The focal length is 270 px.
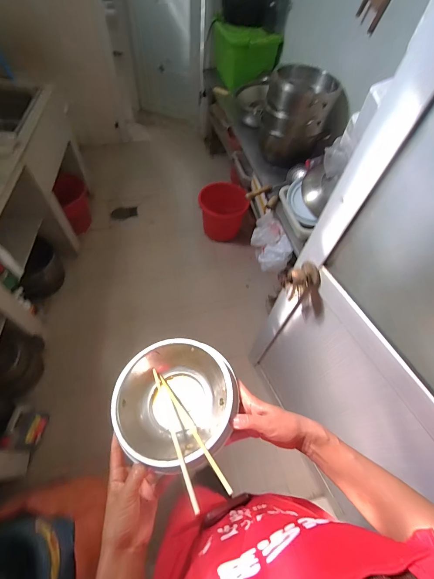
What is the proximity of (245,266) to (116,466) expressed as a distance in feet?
4.761

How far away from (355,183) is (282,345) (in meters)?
0.681

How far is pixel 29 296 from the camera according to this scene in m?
1.384

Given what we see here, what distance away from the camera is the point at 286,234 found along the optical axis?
1249 millimetres

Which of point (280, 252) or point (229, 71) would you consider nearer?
point (280, 252)

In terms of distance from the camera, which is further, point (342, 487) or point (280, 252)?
point (280, 252)

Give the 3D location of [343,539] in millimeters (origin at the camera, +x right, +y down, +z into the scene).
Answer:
(118, 234, 255)

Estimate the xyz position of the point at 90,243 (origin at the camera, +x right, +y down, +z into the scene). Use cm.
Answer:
(-82.3, -29.9, 177.1)

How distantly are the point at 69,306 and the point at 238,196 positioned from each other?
1212 mm

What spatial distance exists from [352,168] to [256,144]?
1.138 meters

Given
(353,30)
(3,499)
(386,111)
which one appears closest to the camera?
(386,111)

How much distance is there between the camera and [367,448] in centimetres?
80.8

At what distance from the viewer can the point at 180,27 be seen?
6.532ft

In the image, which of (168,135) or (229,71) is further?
(168,135)

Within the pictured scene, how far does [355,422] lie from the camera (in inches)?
32.36

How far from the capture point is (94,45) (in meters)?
1.806

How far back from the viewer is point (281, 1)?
60.83 inches

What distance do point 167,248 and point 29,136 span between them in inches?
40.18

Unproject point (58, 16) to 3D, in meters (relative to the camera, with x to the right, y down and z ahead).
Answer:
(-0.949, -1.634, 1.634)

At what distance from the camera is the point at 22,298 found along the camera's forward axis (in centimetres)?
133.1

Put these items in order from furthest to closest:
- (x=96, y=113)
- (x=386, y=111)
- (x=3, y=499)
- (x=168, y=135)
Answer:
(x=168, y=135)
(x=96, y=113)
(x=3, y=499)
(x=386, y=111)

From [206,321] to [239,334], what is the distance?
0.239 meters

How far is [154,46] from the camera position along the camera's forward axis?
2137 millimetres
